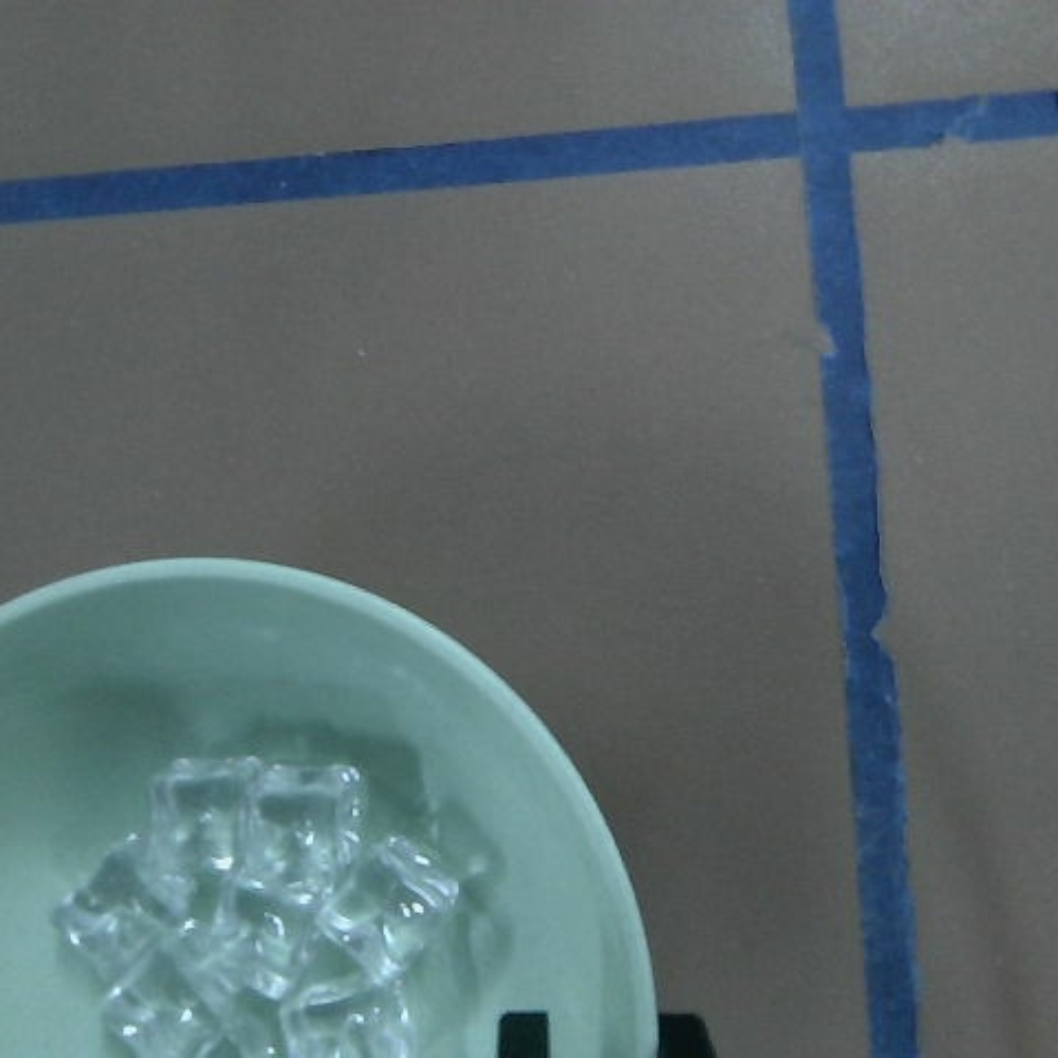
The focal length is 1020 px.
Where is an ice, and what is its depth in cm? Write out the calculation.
Position in the image: (303, 821)
Edge pixels: (292, 905), (311, 768)
Size in pixels = √((311 − 292)² + (905 − 768)²) = 138 px
Physical size ≈ 2.6 cm
Distance = focal length × physical size ÷ size in pixels = 1020 × 2.6 ÷ 138 = 19.2 cm
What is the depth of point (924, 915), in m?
0.193
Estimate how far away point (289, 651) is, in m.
0.182
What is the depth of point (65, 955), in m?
0.196
